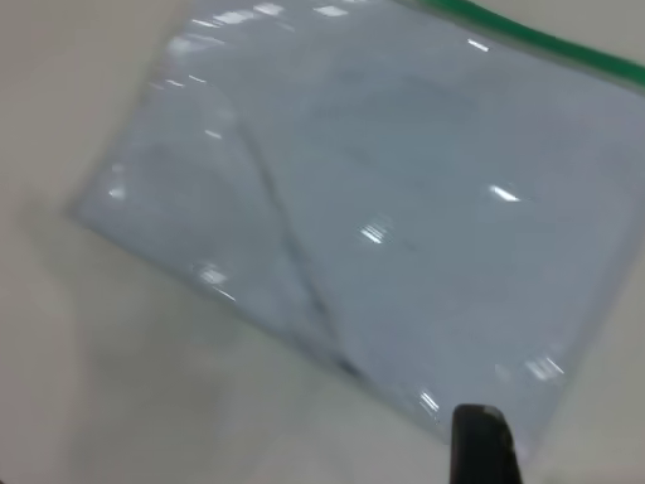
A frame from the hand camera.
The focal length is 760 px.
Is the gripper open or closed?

Can't tell from this view

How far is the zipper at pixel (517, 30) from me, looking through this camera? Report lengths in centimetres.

44.8

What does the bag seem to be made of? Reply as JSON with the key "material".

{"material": "plastic"}

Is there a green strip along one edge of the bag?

Yes, a green strip runs along the bag's top edge.

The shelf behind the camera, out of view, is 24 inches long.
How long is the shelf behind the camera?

The shelf is 24 inches long.

